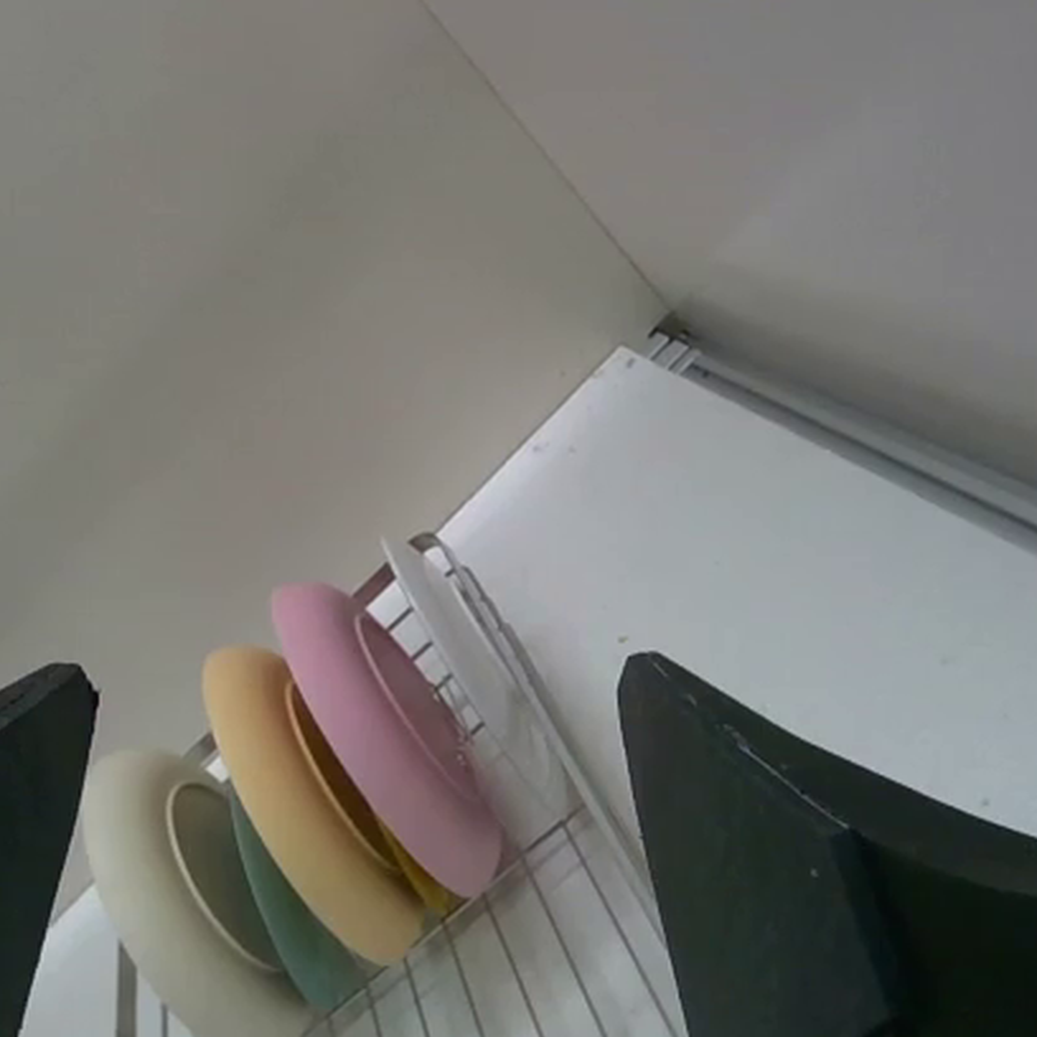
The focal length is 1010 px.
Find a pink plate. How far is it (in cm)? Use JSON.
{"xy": [387, 725], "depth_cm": 46.5}
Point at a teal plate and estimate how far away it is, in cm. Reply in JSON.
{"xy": [318, 962], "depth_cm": 54.1}
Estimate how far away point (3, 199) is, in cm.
67.0
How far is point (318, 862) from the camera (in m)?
0.468
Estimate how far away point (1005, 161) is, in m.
0.361
